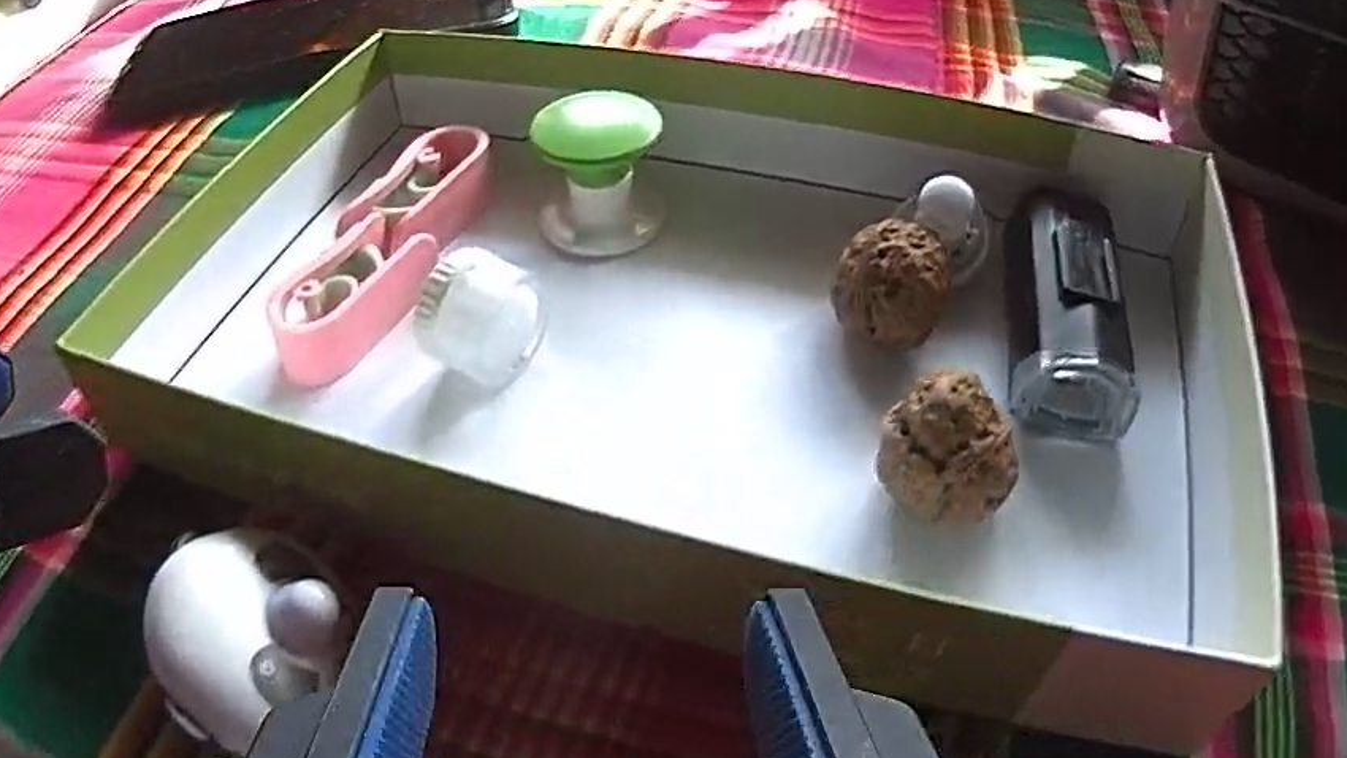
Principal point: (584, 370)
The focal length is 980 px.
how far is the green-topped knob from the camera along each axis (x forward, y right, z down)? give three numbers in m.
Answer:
0.240, 0.004, -0.049
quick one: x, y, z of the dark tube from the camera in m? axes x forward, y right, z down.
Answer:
0.191, 0.106, -0.012
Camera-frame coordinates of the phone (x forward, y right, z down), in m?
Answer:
0.348, -0.105, -0.130
